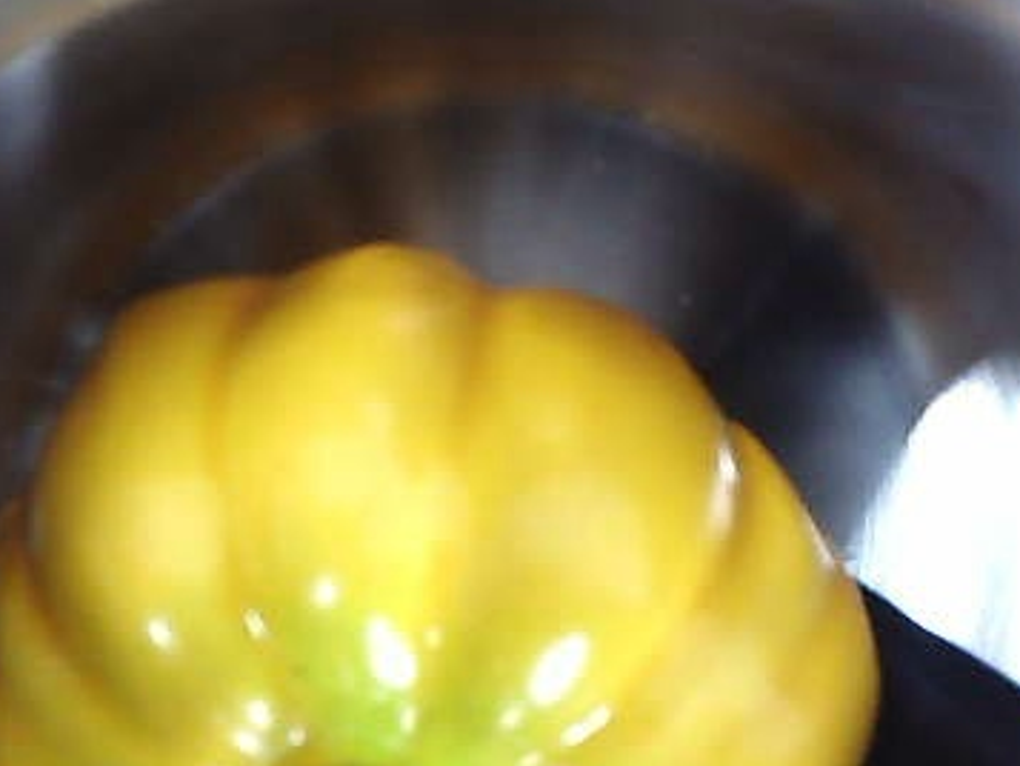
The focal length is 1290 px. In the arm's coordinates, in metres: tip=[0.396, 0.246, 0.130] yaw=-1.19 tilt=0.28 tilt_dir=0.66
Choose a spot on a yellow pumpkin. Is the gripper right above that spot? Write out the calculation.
Yellow pumpkin: at (407, 541)
Where the gripper would land: (409, 617)
Offset right in the image ≈ 0.002 m
Offset up in the image ≈ 0.019 m
Image right, in the arm's axes = (cos(yaw), sin(yaw)) = (cos(-1.19), sin(-1.19)) = (0.372, -0.928)
Image up, in the arm's axes = (-sin(yaw), cos(yaw)) = (0.928, 0.372)
Move = offset right × image right + offset up × image up = 0.002 × (0.372, -0.928) + 0.019 × (0.928, 0.372) = (0.018, 0.005) m
Goal = tip + move = (0.396, 0.246) + (0.018, 0.005) = (0.414, 0.251) m
Length of the move = √(0.018² + 0.005²) = 0.019 m
Lined up (within 0.02 m)? 0.019 < 0.02, so yes
